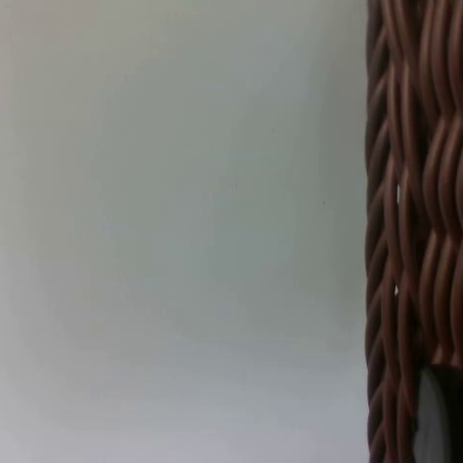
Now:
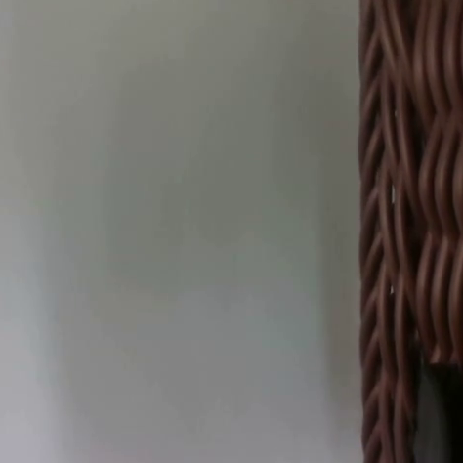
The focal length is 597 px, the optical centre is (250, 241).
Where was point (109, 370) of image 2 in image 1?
[253, 226]
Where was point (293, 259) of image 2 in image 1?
[361, 203]
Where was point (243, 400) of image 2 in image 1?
[319, 276]
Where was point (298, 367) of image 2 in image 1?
[353, 270]
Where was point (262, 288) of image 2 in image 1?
[340, 213]
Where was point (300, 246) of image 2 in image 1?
[366, 197]
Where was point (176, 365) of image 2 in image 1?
[287, 238]
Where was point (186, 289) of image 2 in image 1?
[300, 197]
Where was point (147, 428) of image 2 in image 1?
[265, 268]
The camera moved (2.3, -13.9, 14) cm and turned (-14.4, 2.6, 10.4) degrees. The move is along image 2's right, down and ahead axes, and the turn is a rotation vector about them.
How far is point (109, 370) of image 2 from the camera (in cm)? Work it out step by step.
In image 1: (253, 226)
Lens distortion: small
Without the rotation = (253, 226) rotated by (14.4, -2.6, -10.4) degrees = (209, 75)
Shift in y = 75 - 370 = -295 px
Pixels from centre = 75 - 241 = -166 px
Depth = (focal length × move down - pixels from centre × move ahead) / shift = (597 × (-13.9) - (-166) × 14) / (-295) = (-8298.3 - (-2324)) / (-295) = -5974.3 / (-295) = 20.3 cm
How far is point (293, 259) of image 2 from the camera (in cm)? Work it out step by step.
In image 1: (361, 203)
Lens distortion: small
Without the rotation = (361, 203) rotated by (14.4, -2.6, -10.4) degrees = (315, 30)
Shift in y = 30 - 259 = -229 px
Pixels from centre = 30 - 241 = -211 px
Depth = (focal length × move down - pixels from centre × move ahead) / shift = (597 × (-13.9) - (-211) × 14) / (-229) = (-8298.3 - (-2954)) / (-229) = -5344.3 / (-229) = 23.3 cm
